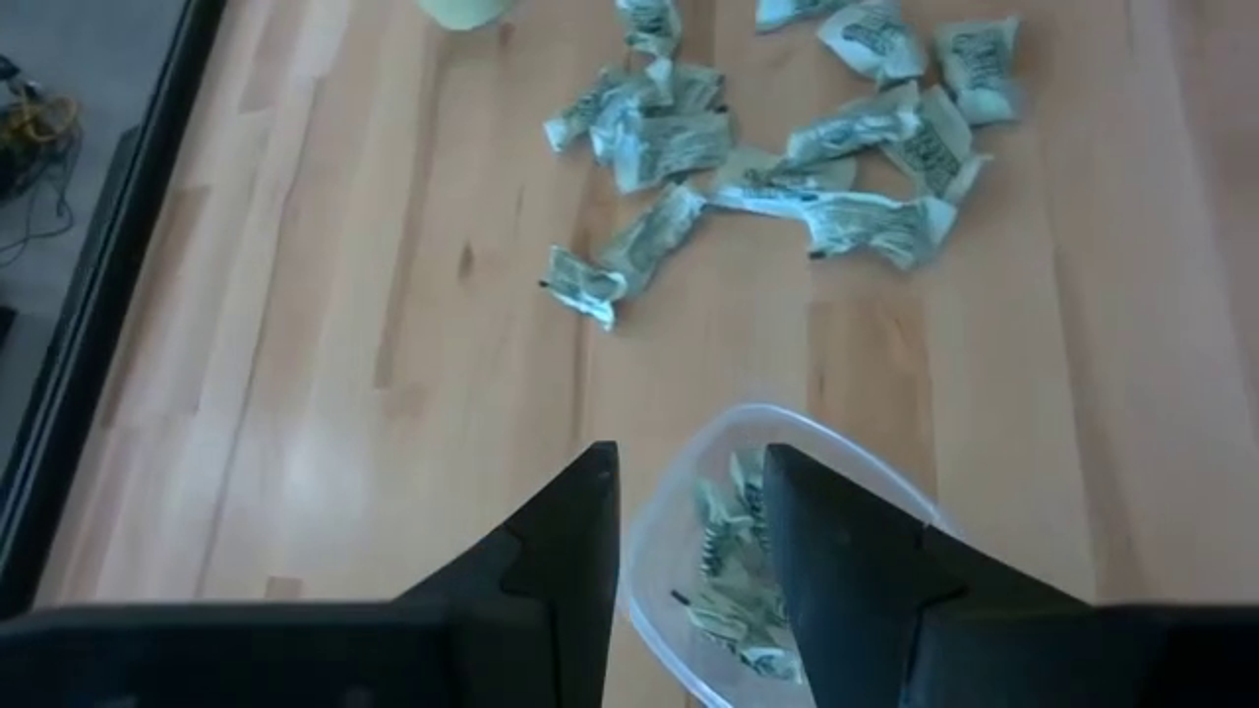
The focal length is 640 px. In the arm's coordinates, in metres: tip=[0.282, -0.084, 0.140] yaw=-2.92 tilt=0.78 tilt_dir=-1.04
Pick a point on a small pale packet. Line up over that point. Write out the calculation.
Small pale packet: pixel (972, 42)
Where the gripper would land: (778, 548)
Offset right in the picture ≈ 0.096 m
Offset up in the picture ≈ 0.189 m
Picture right, in the arm's axes = (cos(yaw), sin(yaw)) = (cos(-2.92), sin(-2.92)) = (-0.976, -0.220)
Picture up, in the arm's axes = (-sin(yaw), cos(yaw)) = (0.220, -0.976)
Move = offset right · picture right + offset up · picture up = 0.096 · (-0.976, -0.220) + 0.189 · (0.220, -0.976) = (-0.052, -0.206) m
Goal = tip + move = (0.282, -0.084) + (-0.052, -0.206) = (0.230, -0.290) m
Length of the move = √((-0.052)² + (-0.206)²) = 0.212 m
Lined up before moving (within 0.02 m)? 0.212 ≥ 0.02, so no
